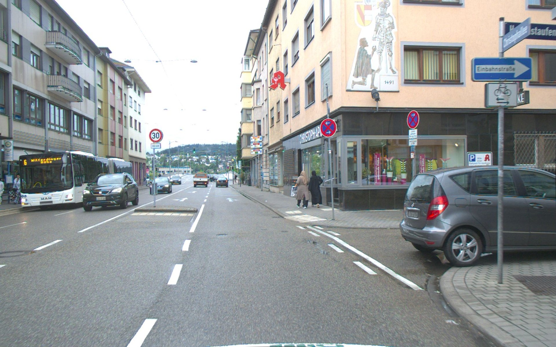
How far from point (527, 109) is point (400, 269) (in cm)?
1460

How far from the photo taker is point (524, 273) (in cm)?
684

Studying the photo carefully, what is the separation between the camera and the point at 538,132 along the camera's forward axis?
19246 millimetres

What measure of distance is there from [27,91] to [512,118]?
92.7 feet

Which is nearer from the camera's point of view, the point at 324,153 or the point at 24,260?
the point at 24,260

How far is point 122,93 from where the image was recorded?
6047 centimetres

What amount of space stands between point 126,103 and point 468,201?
62.8 meters

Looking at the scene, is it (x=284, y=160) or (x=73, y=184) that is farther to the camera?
(x=284, y=160)

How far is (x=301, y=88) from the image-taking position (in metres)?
26.6

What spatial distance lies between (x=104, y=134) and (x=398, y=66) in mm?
40817

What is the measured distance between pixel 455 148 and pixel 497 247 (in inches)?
487

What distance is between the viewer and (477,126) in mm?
18822

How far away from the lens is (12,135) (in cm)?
2498

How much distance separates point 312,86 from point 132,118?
169 feet

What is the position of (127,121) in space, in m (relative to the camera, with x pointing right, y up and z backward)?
(-21.51, 6.48, -64.78)

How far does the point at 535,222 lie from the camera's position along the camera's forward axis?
766 cm

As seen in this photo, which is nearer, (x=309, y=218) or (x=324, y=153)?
(x=309, y=218)

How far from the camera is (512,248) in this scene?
25.3 feet

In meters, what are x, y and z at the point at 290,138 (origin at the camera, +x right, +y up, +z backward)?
(0.53, 2.00, -30.77)

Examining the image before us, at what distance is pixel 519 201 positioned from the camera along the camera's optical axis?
771 centimetres

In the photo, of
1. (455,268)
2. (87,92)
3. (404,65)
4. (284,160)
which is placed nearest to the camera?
(455,268)

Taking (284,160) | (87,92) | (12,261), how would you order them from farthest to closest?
1. (87,92)
2. (284,160)
3. (12,261)

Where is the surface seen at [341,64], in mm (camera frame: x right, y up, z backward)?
(2281, 3953, -18177)
